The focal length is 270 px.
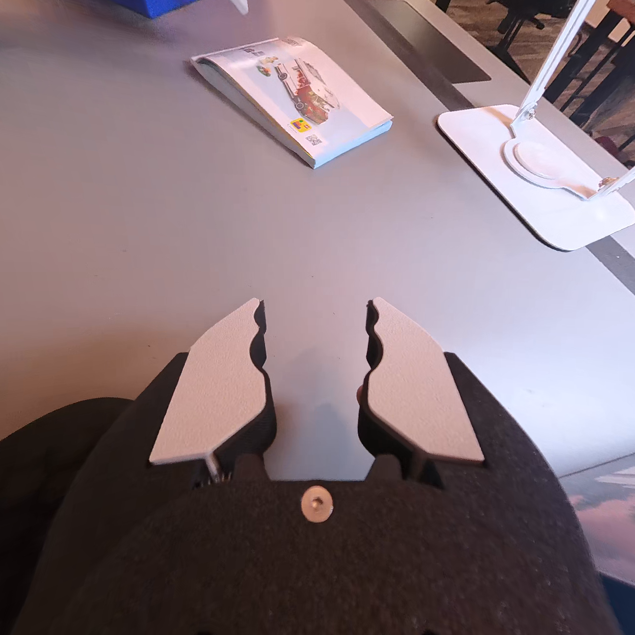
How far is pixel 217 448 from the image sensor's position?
0.063 meters

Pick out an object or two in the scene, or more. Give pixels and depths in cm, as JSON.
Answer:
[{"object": "booklet", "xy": [302, 99], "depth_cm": 28.3}]

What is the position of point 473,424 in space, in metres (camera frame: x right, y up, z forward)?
(0.040, -0.027, 0.068)

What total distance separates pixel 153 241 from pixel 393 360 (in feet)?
0.657

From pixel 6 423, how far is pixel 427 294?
0.915ft

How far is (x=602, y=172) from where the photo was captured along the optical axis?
1.139 ft

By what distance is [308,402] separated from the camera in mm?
171

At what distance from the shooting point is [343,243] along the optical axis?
0.230 m

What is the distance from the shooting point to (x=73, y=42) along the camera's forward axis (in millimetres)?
285

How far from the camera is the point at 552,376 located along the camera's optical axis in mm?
207

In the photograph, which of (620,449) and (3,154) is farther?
(3,154)

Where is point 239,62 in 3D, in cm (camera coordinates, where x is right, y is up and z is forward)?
(-8.2, 26.6, 27.8)

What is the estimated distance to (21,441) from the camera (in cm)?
12.6

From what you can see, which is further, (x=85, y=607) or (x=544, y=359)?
(x=544, y=359)

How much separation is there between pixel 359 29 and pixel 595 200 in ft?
1.350

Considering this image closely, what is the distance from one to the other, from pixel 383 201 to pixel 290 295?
14.0 cm

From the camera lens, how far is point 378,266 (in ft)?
0.740

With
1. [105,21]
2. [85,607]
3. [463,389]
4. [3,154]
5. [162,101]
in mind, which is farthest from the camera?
[105,21]
